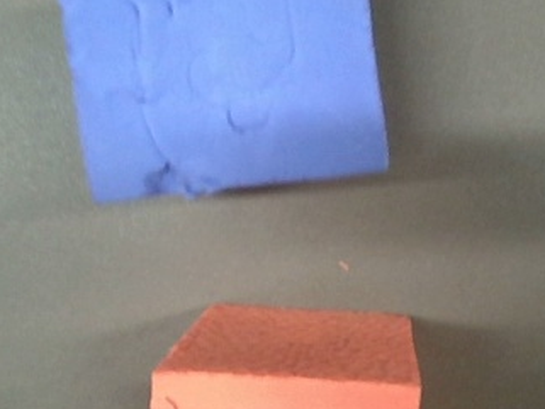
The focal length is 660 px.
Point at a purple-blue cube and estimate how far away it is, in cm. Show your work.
Position in the image: (218, 2)
Edge pixels: (69, 57), (369, 18)
Size in pixels = sqrt((369 - 69)^2 + (57 - 18)^2) = 303 px
Real size ≈ 6.0 cm
Depth = focal length * real size / size in pixels = 660 * 6.0 / 303 = 13.1 cm
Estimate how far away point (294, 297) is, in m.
0.197
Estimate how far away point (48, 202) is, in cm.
19.5
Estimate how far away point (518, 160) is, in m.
0.189
